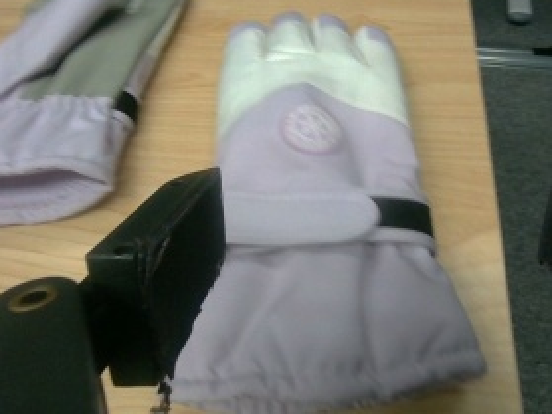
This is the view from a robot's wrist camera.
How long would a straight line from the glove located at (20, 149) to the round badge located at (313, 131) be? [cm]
14.5cm.
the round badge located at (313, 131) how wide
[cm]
2.7cm.
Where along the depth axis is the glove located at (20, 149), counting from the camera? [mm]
209mm.
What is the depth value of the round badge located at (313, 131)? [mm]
194mm.
